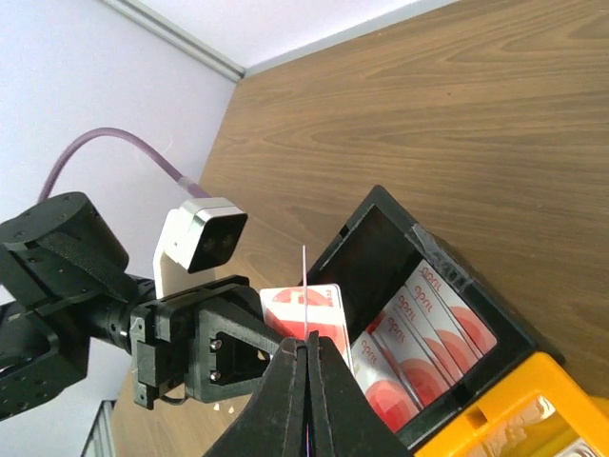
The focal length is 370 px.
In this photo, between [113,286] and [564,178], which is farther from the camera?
[113,286]

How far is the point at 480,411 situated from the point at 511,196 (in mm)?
146

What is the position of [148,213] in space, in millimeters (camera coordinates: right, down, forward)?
(-306, -32, 724)

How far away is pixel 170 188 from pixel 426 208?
582 millimetres

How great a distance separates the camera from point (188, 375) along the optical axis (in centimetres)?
23.9

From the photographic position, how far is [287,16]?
0.480 m

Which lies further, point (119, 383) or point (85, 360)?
point (119, 383)

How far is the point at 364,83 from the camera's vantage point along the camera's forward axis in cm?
39.7

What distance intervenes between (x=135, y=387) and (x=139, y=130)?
57.9cm

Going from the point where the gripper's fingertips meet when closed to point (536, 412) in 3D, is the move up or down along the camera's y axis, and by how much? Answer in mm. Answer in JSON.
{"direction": "down", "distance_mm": 40}

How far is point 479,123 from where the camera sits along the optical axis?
27.1 cm

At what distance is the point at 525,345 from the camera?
13.0 cm

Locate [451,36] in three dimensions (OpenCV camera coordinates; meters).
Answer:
(0.125, -0.167, 0.318)

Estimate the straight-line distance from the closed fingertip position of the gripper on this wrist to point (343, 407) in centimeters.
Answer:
3.8

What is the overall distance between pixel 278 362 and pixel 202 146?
735mm

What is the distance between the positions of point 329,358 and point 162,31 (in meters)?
0.744

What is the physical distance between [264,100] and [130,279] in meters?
0.409

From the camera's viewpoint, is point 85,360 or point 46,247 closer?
point 46,247

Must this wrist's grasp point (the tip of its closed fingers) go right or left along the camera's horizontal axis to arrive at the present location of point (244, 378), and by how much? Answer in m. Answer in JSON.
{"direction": "left", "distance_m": 0.040}

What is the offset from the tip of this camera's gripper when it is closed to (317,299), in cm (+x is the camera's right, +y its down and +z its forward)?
(0.6, 0.7, 11.6)

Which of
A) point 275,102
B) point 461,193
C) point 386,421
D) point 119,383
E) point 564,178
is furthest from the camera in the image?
point 119,383

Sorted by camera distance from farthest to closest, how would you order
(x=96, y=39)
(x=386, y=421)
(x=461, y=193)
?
(x=96, y=39)
(x=461, y=193)
(x=386, y=421)

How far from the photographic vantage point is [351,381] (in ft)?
0.219

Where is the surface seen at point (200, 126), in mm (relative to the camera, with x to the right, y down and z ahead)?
(-212, -208, 745)

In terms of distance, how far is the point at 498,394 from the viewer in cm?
13.4

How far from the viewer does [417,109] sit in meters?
0.324

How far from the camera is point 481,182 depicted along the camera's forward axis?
0.255 metres
